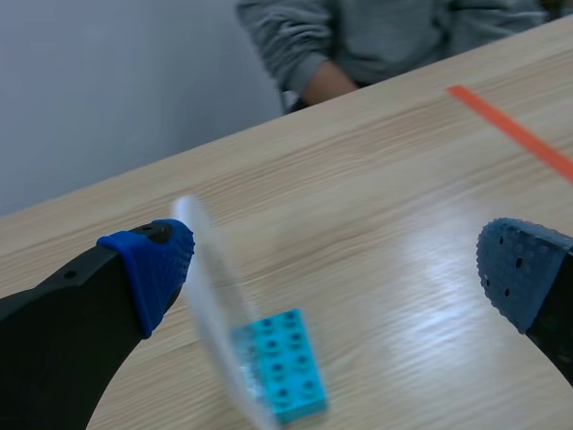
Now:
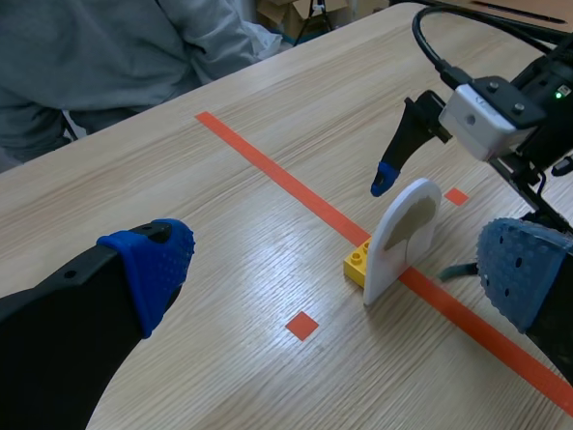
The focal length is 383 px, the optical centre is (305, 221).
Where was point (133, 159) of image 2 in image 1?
[377, 129]
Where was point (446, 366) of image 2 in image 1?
out of view
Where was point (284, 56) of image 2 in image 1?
[561, 24]
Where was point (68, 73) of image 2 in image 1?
[307, 41]
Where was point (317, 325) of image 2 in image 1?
out of view
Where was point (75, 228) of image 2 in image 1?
[317, 194]
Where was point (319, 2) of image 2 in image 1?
out of view
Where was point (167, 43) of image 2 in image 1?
[408, 12]
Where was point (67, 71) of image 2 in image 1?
[307, 38]
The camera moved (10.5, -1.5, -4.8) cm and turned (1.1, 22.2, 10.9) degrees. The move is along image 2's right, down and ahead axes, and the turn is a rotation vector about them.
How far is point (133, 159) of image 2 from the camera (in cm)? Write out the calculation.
Match in image 1: (377, 129)
Lens distortion: small
Corrected for the turn = (377, 129) rotated by (-1.1, -22.2, -10.9) degrees = (209, 138)
Disparity in x = 209 - 133 = 76 px
Pixels from centre = 209 - 305 = -96 px
Depth = (focal length × move right - pixels from centre × move ahead) / disparity = (383 × 10.5 - (-96) × (-4.8)) / 76 = (4021.5 - 460.8) / 76 = 3560.7 / 76 = 46.9 cm
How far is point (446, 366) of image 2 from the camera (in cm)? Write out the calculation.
Match in image 1: out of view, so can't triangulate
Depth by eye ≈ 28.4 cm
